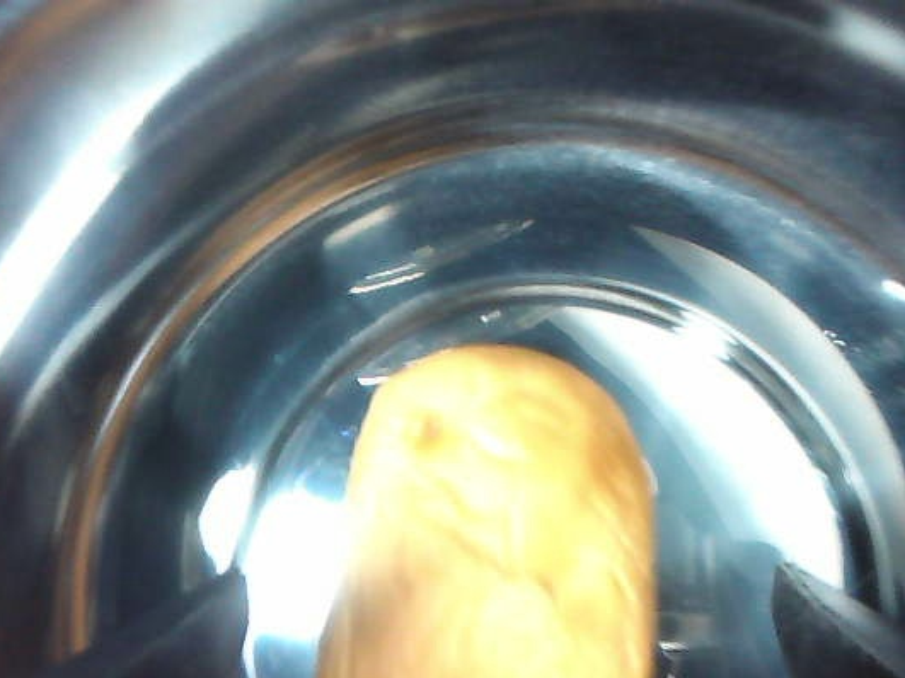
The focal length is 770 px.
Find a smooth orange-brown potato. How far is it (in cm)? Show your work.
Pixel: (484, 673)
Endpoints: (345, 581), (653, 581)
Apparent span = 653 - 345 = 308 px
Real span ~ 4.2 cm
Distance = focal length * real span / apparent span = 770 * 4.2 / 308 = 10.5 cm
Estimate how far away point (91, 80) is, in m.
0.101
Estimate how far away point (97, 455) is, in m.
0.142
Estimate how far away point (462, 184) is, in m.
0.141
